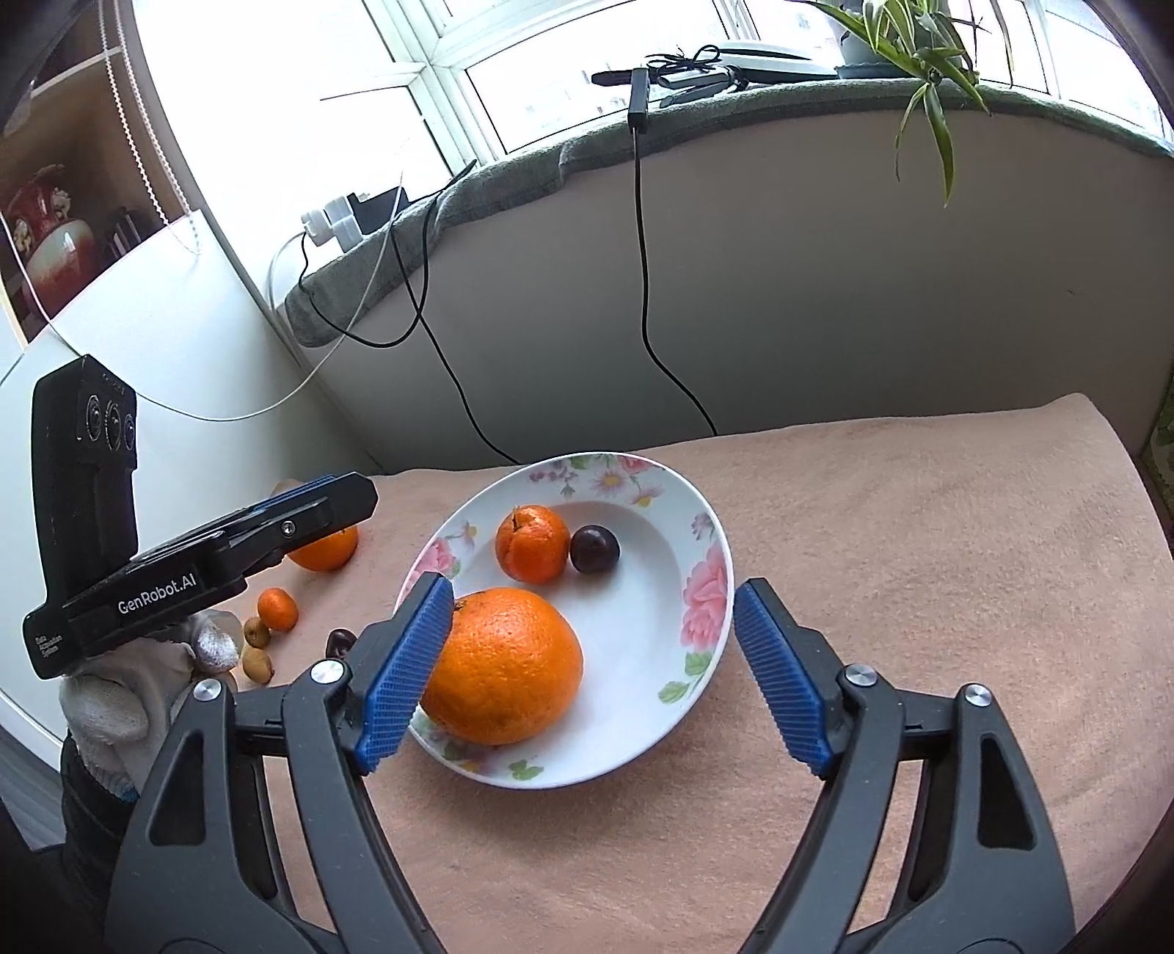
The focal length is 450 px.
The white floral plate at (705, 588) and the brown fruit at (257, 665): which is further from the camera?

The brown fruit

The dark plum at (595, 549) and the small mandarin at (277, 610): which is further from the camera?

The small mandarin

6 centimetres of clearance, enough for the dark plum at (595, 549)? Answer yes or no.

Yes

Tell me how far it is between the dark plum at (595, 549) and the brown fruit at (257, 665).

0.292 metres

